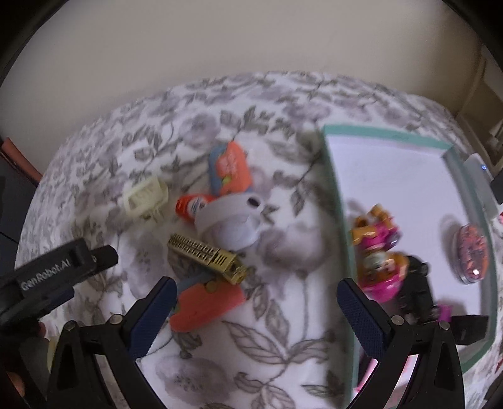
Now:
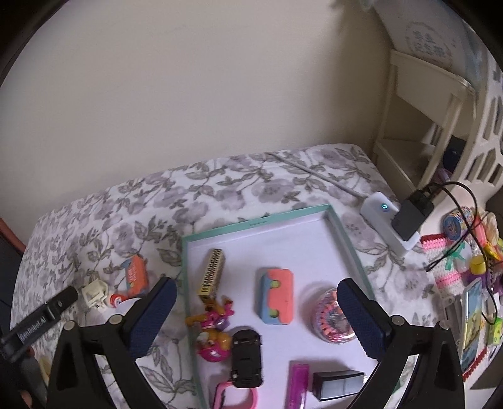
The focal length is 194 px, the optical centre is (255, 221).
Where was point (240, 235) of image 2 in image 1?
[379, 145]
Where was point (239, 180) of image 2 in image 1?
[355, 97]
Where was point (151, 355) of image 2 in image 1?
[250, 301]
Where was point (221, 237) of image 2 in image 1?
[363, 140]
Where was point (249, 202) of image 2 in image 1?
[375, 118]
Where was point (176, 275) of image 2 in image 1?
[301, 174]
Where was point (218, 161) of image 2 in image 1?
[325, 75]
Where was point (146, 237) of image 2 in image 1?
[242, 128]
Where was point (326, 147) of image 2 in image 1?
[425, 100]
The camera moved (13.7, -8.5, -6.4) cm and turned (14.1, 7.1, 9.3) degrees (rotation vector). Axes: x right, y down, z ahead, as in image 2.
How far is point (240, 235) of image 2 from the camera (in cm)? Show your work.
Same point in image 1: (379, 145)
Lens distortion: too large to triangulate
Estimated depth: about 29.0 cm
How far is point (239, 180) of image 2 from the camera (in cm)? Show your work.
Same point in image 1: (355, 97)
Lens distortion: too large to triangulate
Estimated depth: about 37.2 cm
